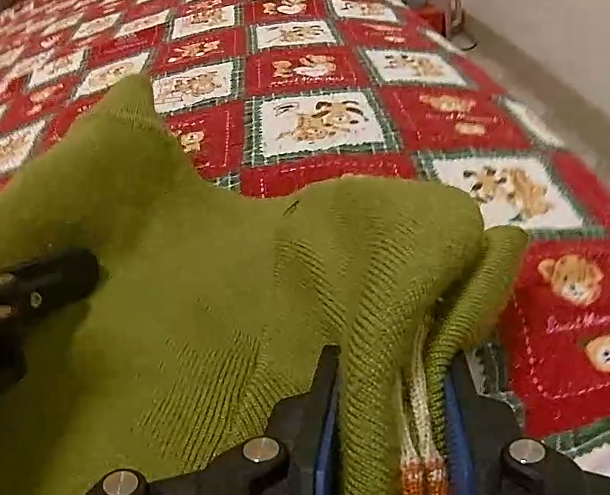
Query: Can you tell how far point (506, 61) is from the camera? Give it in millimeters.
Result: It's about 1606 millimeters away.
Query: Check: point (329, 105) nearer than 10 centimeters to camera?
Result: Nope
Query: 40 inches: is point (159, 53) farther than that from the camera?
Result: Nope
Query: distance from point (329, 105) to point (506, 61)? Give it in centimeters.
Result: ~160.9 centimeters
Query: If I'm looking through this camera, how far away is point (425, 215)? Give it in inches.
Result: I'd say 5.0 inches.
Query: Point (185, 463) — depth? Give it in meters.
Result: Somewhere near 0.121 meters.
